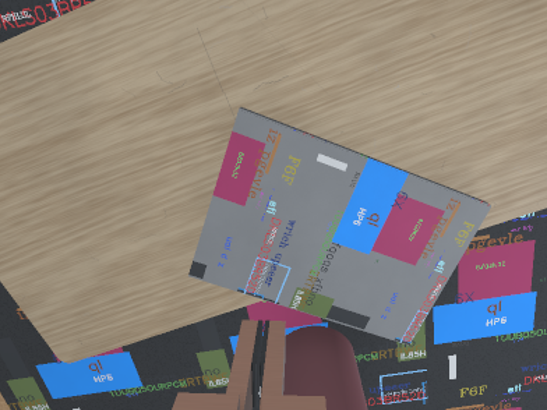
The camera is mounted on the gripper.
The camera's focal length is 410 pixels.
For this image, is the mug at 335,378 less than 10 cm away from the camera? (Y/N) N
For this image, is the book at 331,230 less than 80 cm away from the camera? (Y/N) Y
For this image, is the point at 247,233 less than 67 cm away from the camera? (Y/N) Y
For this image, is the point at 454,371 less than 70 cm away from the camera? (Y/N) Y
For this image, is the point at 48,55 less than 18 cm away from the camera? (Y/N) N
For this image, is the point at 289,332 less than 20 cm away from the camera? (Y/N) N
